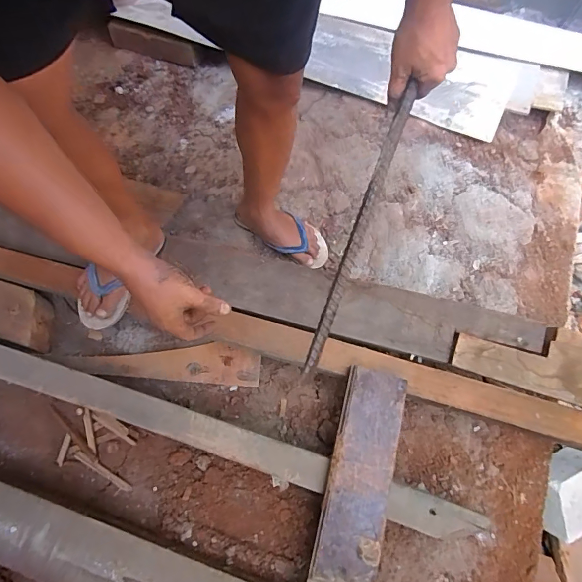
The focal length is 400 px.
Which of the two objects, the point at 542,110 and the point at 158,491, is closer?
the point at 158,491

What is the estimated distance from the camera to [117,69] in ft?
4.664

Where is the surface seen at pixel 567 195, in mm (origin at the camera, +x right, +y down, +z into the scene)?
(785, -270, 1119)

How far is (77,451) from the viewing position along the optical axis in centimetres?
86.5

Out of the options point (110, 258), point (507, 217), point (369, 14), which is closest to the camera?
point (110, 258)

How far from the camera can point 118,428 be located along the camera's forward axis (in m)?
0.874

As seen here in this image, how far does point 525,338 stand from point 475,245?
1.183ft

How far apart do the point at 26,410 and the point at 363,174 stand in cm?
102.4

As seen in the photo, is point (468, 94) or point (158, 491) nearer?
point (158, 491)

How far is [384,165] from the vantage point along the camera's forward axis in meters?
0.523

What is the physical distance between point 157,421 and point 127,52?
4.457 feet

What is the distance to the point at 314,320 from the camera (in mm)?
784

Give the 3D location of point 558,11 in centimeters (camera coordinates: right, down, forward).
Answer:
(91.7, -95.6, 134.9)

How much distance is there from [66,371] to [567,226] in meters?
1.288

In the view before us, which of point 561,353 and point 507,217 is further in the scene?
point 507,217

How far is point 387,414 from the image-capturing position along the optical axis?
66.8cm

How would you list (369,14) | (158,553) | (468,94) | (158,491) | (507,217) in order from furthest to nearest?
(369,14)
(468,94)
(507,217)
(158,491)
(158,553)

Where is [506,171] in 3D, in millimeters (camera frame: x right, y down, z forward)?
(623, -343, 1138)

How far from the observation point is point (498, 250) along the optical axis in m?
1.014

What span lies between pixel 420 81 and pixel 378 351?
1.513 feet

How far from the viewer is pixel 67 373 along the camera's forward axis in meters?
0.789

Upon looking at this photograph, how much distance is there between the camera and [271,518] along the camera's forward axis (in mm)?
750

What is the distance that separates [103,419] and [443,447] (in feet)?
2.422
